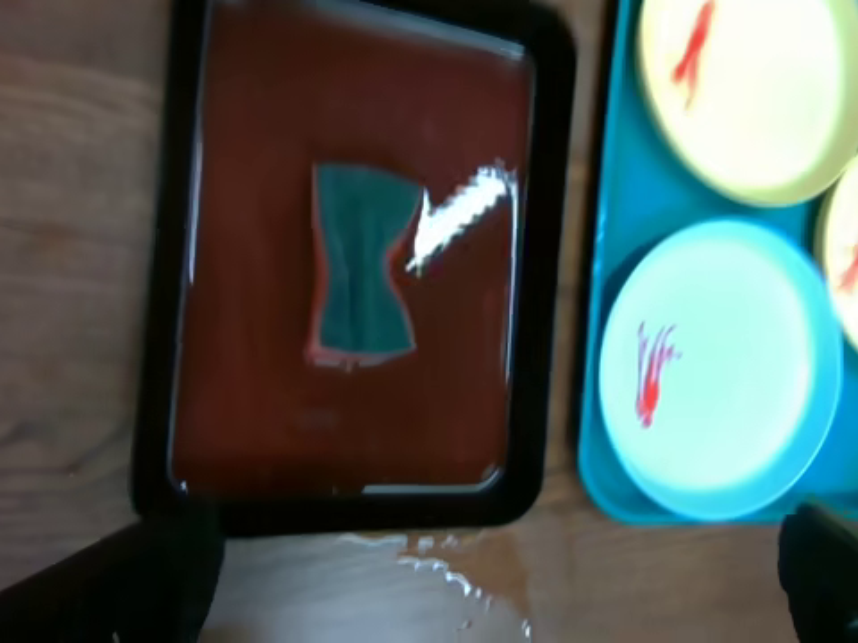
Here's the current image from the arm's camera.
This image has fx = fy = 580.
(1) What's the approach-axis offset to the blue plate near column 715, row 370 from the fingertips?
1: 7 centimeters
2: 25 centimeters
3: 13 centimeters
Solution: 2: 25 centimeters
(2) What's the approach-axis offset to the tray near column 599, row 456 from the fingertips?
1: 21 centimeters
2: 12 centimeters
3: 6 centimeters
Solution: 1: 21 centimeters
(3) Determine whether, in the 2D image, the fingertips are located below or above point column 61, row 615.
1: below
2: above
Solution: 2: above
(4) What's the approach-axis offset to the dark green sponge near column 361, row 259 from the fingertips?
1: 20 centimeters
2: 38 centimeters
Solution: 1: 20 centimeters
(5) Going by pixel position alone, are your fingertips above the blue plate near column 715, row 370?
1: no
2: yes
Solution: 1: no
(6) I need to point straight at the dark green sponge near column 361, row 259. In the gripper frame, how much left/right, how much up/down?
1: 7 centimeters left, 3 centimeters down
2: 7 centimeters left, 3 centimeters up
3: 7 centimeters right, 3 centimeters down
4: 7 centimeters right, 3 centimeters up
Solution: 1: 7 centimeters left, 3 centimeters down
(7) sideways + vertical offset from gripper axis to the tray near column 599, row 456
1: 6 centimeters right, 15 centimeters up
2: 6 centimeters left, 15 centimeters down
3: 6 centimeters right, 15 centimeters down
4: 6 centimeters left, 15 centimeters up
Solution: 3: 6 centimeters right, 15 centimeters down
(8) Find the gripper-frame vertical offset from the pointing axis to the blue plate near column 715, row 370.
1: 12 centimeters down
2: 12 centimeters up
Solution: 1: 12 centimeters down
